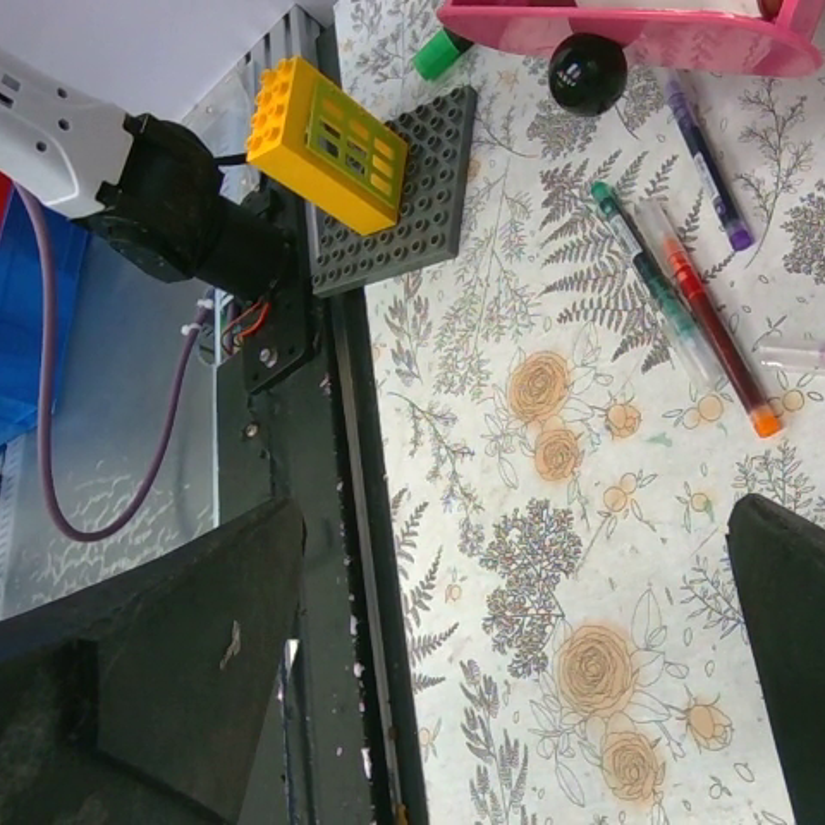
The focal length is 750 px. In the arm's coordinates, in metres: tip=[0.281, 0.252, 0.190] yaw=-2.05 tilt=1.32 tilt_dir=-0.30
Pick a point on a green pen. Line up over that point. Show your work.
Green pen: at (691, 351)
Going straight down, the gripper lands at: (793, 614)
Offset right in the image ≈ -0.027 m
Offset up in the image ≈ 0.120 m
Image right, in the arm's axes = (cos(yaw), sin(yaw)) = (cos(-2.05), sin(-2.05)) = (-0.461, -0.887)
Image up, in the arm's axes = (-sin(yaw), cos(yaw)) = (0.887, -0.461)
Move = offset right * image right + offset up * image up = -0.027 * (-0.461, -0.887) + 0.120 * (0.887, -0.461) = (0.119, -0.031) m
Goal = tip + move = (0.281, 0.252) + (0.119, -0.031) = (0.400, 0.221) m
Distance to move = sqrt(0.119^2 + (-0.031)^2) = 0.123 m
Lined up before moving (within 0.02 m)? 0.123 >= 0.02, so no
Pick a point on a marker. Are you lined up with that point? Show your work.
Marker: at (650, 215)
Going straight down, the gripper lands at: (793, 614)
Offset right in the image ≈ -0.040 m
Offset up in the image ≈ 0.201 m
Image right, in the arm's axes = (cos(yaw), sin(yaw)) = (cos(-2.05), sin(-2.05)) = (-0.461, -0.887)
Image up, in the arm's axes = (-sin(yaw), cos(yaw)) = (0.887, -0.461)
Move = offset right * image right + offset up * image up = -0.040 * (-0.461, -0.887) + 0.201 * (0.887, -0.461) = (0.197, -0.057) m
Goal = tip + move = (0.281, 0.252) + (0.197, -0.057) = (0.478, 0.195) m
Distance to move = sqrt(0.197^2 + (-0.057)^2) = 0.205 m
Lined up (within 0.02 m)? 0.205 >= 0.02, so no
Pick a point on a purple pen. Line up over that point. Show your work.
Purple pen: at (733, 222)
Going straight down, the gripper lands at: (793, 614)
Offset right in the image ≈ 0.001 m
Offset up in the image ≈ 0.178 m
Image right, in the arm's axes = (cos(yaw), sin(yaw)) = (cos(-2.05), sin(-2.05)) = (-0.461, -0.887)
Image up, in the arm's axes = (-sin(yaw), cos(yaw)) = (0.887, -0.461)
Move = offset right * image right + offset up * image up = 0.001 * (-0.461, -0.887) + 0.178 * (0.887, -0.461) = (0.157, -0.083) m
Goal = tip + move = (0.281, 0.252) + (0.157, -0.083) = (0.438, 0.169) m
Distance to move = sqrt(0.157^2 + (-0.083)^2) = 0.178 m
Lined up before moving (within 0.02 m)? 0.178 >= 0.02, so no
